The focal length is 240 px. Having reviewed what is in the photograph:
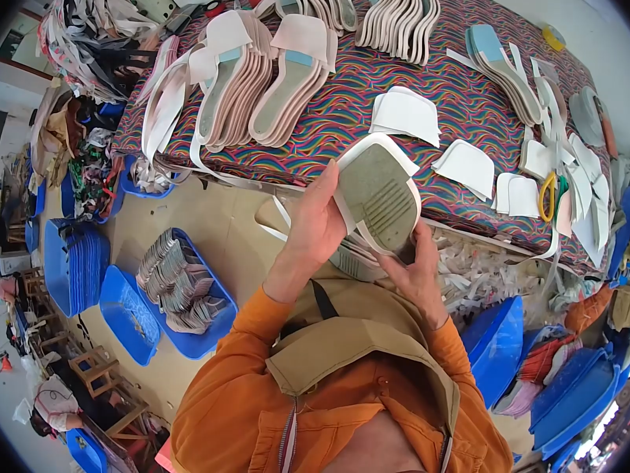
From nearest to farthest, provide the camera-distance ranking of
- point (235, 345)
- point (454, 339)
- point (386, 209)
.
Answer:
point (386, 209) < point (235, 345) < point (454, 339)

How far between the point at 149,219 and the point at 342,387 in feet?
5.00

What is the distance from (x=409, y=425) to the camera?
0.15 m

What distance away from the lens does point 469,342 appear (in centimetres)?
77.6

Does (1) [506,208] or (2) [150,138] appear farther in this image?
(2) [150,138]

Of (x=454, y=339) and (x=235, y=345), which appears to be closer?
(x=235, y=345)

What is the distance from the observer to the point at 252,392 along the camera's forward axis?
188mm

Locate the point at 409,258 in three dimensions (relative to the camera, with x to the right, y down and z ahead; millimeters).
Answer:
(140, 32, 342)

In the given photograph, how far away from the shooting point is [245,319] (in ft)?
1.18

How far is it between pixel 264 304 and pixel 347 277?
21.4cm

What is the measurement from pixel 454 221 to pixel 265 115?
400 millimetres

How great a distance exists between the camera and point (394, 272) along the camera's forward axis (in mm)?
311

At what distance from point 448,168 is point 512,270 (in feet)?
3.59

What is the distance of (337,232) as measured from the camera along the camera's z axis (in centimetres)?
29.3

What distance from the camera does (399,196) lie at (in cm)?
25.5

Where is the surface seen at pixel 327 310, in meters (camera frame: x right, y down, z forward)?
(0.020, 0.123, 0.390)

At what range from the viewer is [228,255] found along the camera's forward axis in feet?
3.90

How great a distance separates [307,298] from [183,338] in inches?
44.46

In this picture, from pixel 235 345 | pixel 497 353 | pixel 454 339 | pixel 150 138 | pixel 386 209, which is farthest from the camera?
pixel 497 353

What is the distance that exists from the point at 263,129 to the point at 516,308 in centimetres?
129.2

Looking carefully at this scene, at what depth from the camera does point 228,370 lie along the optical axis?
249 millimetres

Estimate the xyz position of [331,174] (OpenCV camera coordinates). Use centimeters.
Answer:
(1.8, -6.6, 25.5)

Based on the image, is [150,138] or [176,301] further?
[176,301]
